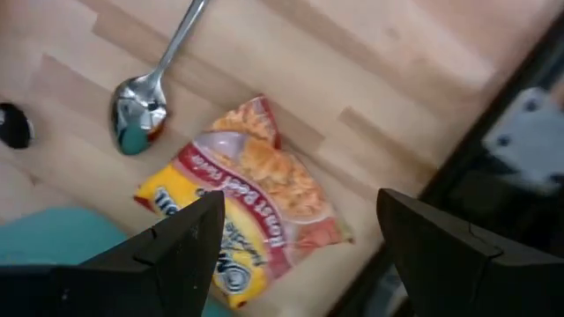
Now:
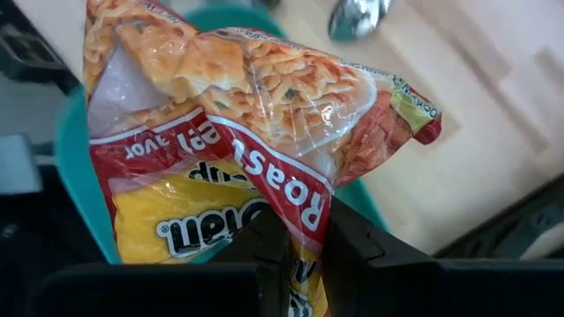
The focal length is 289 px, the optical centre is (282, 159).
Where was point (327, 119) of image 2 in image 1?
moved
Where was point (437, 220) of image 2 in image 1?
[309, 296]
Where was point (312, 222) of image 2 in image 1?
moved
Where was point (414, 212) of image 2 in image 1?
[285, 297]
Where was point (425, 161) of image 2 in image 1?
hidden
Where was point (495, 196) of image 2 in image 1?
[353, 257]
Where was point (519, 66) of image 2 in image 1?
[330, 131]
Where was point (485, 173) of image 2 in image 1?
hidden
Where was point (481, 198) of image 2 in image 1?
[341, 263]
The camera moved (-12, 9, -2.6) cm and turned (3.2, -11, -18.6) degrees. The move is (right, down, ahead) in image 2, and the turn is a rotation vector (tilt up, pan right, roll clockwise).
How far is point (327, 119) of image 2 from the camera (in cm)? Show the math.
Same point in image 1: it moved, so can't triangulate
Depth by eye ≈ 8.8 cm
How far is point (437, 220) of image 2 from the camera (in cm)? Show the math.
Same point in image 1: (309, 296)
Lens distortion: small
Corrected for the turn = (309, 296) rotated by (-3.2, 11, 18.6) degrees = (316, 330)
Shift in x = 316 - 437 = -121 px
Pixels from centre = 316 - 282 = 34 px
Depth = (focal length * move right - pixels from centre * move ahead) / shift = (289 * (-12) - 34 * (-2.6)) / (-121) = (-3468 - (-88.4)) / (-121) = -3379.6 / (-121) = 27.9 cm
